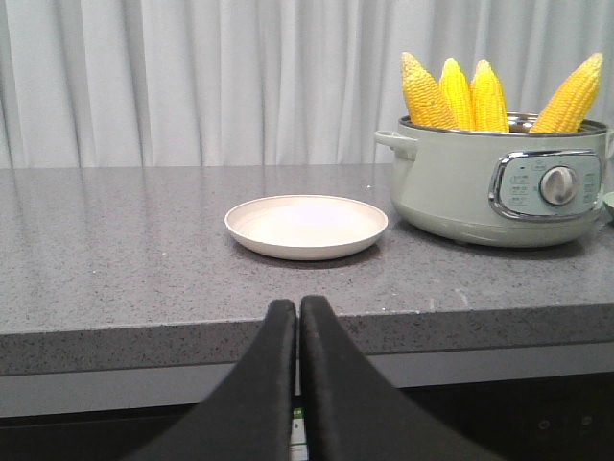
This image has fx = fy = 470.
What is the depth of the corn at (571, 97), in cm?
55.9
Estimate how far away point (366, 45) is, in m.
0.96
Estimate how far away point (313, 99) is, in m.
0.99
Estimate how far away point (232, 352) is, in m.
0.41
